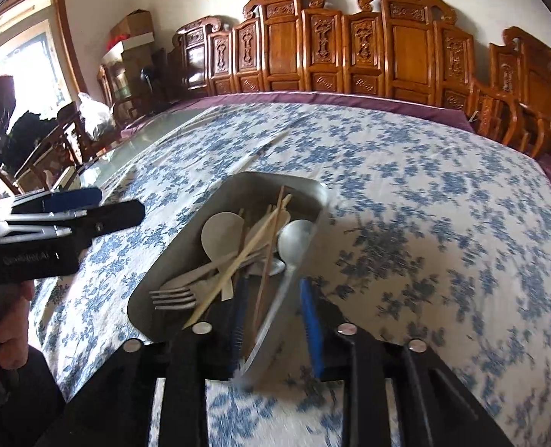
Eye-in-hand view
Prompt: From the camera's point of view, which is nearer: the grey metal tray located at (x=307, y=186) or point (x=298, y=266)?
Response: Point (x=298, y=266).

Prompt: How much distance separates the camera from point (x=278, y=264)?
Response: 0.227 meters.

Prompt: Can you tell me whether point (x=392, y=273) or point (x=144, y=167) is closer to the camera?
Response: Point (x=392, y=273).

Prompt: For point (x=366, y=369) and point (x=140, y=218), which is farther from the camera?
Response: Point (x=140, y=218).

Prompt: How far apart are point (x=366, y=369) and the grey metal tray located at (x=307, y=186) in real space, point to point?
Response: 0.204 meters.

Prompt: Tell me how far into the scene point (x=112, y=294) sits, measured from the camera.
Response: 0.232 meters.

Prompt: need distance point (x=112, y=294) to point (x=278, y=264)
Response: 0.214 meters.

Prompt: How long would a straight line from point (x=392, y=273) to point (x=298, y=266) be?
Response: 0.106 meters.

